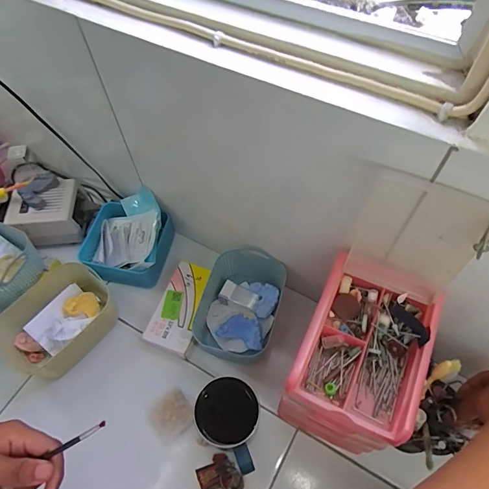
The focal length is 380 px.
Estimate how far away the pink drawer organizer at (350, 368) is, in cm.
50.3
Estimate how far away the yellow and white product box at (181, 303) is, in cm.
65.1
